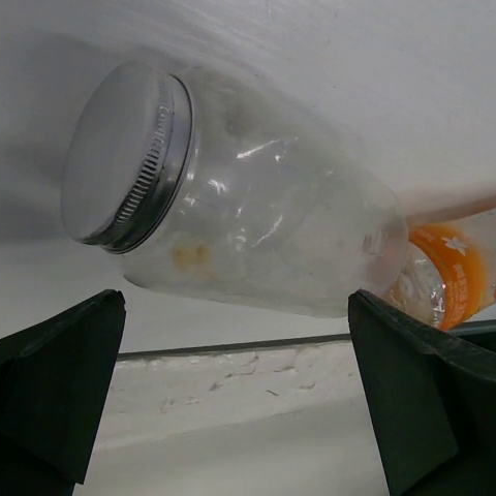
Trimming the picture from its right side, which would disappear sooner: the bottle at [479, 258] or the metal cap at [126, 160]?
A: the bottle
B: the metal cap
A: the bottle
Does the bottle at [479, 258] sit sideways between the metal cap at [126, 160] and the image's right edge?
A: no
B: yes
B: yes
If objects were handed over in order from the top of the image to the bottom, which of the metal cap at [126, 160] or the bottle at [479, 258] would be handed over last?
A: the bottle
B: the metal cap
A: the bottle
